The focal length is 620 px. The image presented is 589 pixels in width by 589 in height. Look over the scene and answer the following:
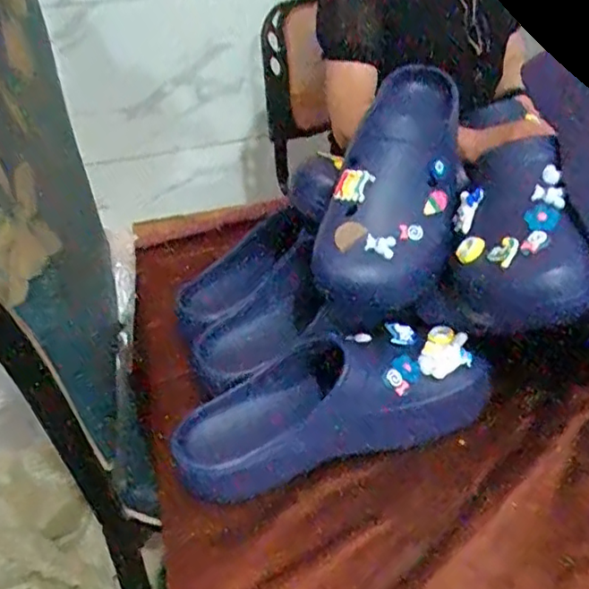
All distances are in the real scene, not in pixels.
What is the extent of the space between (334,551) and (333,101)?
722 mm

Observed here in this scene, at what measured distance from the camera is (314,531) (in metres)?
0.892

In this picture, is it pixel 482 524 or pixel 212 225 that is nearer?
pixel 482 524

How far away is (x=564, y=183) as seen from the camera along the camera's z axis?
49.4 centimetres

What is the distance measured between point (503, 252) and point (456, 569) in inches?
9.29

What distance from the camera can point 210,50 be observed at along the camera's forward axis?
6.168 feet

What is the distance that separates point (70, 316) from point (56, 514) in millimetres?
490

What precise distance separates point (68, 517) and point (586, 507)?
2.750 feet

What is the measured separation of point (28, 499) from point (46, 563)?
0.178 meters

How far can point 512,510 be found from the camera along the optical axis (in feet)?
1.564

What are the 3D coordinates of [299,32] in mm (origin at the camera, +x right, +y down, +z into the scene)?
(10, -550, 1293)

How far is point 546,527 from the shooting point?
462 millimetres

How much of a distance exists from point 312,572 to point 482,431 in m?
0.467

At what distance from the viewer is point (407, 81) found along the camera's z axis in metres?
0.609

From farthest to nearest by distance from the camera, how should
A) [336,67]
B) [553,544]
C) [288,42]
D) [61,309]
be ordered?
[288,42]
[336,67]
[61,309]
[553,544]

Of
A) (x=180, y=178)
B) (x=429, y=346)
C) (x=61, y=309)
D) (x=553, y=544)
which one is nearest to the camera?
(x=553, y=544)

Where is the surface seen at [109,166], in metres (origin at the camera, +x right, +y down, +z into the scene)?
(-0.558, -0.385, 1.857)

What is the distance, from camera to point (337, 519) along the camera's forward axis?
895 millimetres

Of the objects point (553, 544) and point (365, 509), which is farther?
point (365, 509)

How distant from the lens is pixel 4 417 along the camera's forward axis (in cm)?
147.2

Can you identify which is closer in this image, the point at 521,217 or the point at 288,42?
the point at 521,217

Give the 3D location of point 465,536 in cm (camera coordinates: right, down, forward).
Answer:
(12.9, 18.2, 46.3)

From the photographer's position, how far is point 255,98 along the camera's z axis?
2079mm
